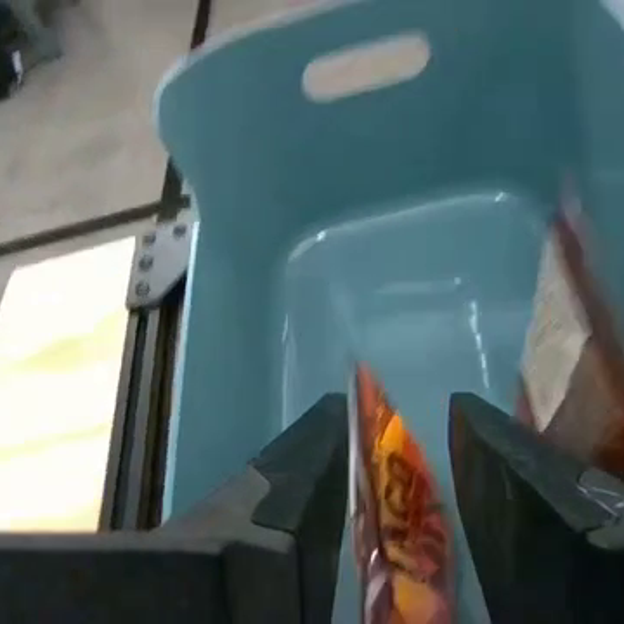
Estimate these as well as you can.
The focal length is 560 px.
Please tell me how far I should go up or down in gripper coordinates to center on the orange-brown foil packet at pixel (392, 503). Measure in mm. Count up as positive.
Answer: -28
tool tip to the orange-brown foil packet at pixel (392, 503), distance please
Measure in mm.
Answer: 29
